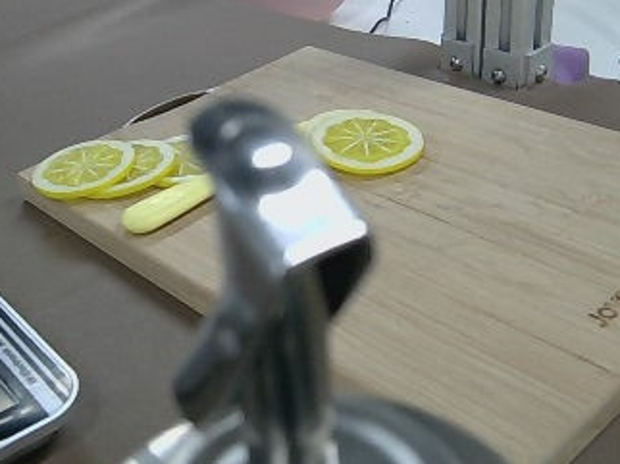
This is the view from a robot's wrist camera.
- Say the depth of the spot at pixel column 262, row 451.
- approx. 8.3cm
- How far is the spot at pixel column 422, row 376 to the spot at pixel column 307, row 455?
- approx. 25.4cm
- what is distance of the spot at pixel column 557, row 320 to the camera
- approx. 35.3cm
- What's the depth of the spot at pixel column 126, row 422 in this frame?
- approx. 34.1cm
- what depth is the spot at pixel column 156, row 232 at
- approx. 42.5cm
